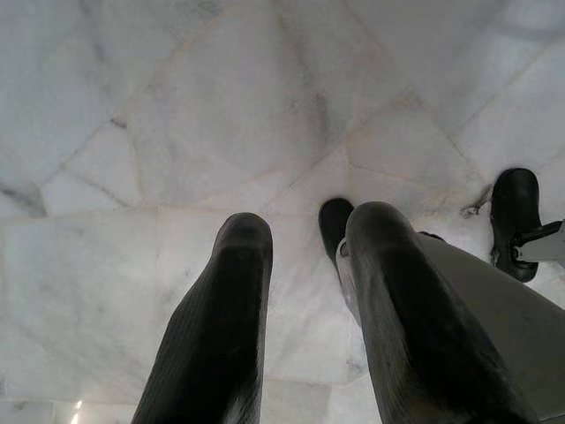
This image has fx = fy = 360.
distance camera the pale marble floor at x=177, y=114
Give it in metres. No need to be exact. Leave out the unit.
0.62

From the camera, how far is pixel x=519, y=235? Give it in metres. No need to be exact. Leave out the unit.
0.55

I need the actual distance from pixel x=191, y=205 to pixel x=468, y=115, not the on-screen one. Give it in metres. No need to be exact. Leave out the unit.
0.50

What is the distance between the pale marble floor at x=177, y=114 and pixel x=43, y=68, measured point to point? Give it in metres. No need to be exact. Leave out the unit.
0.25

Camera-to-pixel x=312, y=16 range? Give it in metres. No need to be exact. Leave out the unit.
0.59

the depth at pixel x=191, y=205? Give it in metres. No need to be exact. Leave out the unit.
0.64

